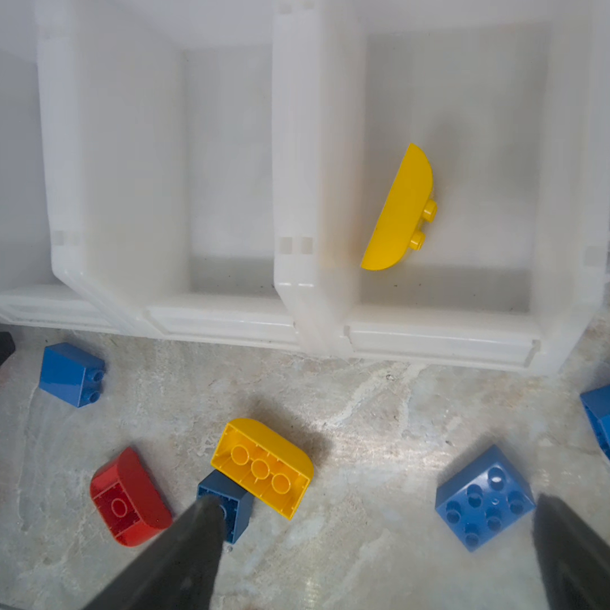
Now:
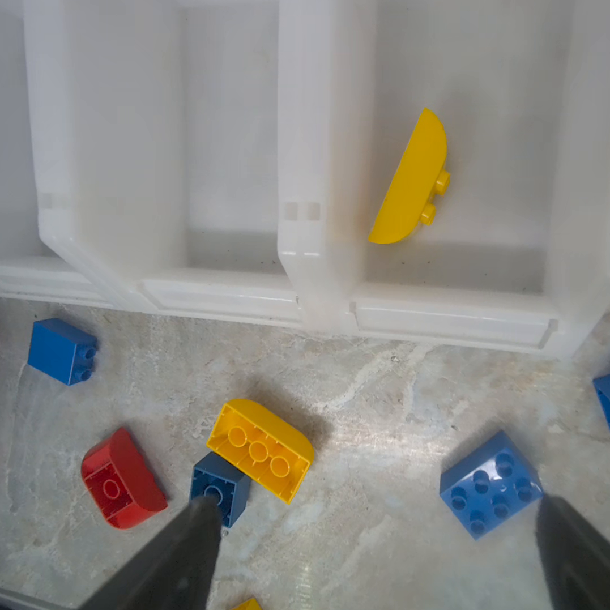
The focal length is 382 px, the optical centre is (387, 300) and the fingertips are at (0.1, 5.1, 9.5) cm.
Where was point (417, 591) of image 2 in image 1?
[416, 604]
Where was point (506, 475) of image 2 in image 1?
[499, 489]
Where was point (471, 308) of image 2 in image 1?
[459, 330]
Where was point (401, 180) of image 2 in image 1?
[389, 212]
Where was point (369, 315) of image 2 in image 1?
[363, 338]
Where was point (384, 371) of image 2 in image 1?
[380, 389]
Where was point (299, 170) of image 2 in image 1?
[292, 207]
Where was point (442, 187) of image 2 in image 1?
[429, 215]
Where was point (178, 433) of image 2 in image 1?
[183, 451]
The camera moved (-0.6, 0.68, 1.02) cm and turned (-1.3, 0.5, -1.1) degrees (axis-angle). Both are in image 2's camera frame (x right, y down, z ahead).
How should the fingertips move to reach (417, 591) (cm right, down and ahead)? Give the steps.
Match in image 1: (416, 604)
Lens distortion: small
Corrected for the turn = (416, 604) rotated by (1.3, -0.5, 1.1) degrees = (407, 590)
Shift in x = 407 - 417 = -10 px
Pixels from centre = 407 - 387 = 20 px
Depth = (focal length · move right - pixels from centre · move ahead) / shift = (382 · (-0.6) - 20 · 1.02) / (-10) = (-229.2 - 20.4) / (-10) = -249.6 / (-10) = 25.0 cm
Right of the camera ≈ 2.0 cm
Down from the camera ≈ 17.8 cm
Offset = (right, down, depth) - fingertips = (2.0, 17.8, 25.0) - (0.1, 5.1, 9.5) = (1.9, 12.7, 15.5) cm
If I closed now, would that point be between the fingertips? no
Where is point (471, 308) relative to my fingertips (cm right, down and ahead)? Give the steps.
Match in image 1: (459, 330)
Lens distortion: small
Corrected for the turn = (459, 330) rotated by (1.3, -0.5, 1.1) degrees = (455, 323)
Shift in x = 455 - 471 = -16 px
Pixels from centre = 455 - 387 = 68 px
Depth = (focal length · move right - pixels from centre · move ahead) / shift = (382 · (-0.6) - 68 · 1.02) / (-16) = (-229.2 - 69.36) / (-16) = -298.56 / (-16) = 18.7 cm
Right of the camera = (x - centre x) · depth / focal length = (471 - 387) · 18.7 / 382 = 4.1 cm
Down from the camera = (y - centre y) · depth / focal length = (308 - 300) · 18.7 / 382 = 0.4 cm
Offset = (right, down, depth) - fingertips = (4.1, 0.4, 18.7) - (0.1, 5.1, 9.5) = (4.0, -4.7, 9.2) cm
If I closed now, would that point be between the fingertips? no
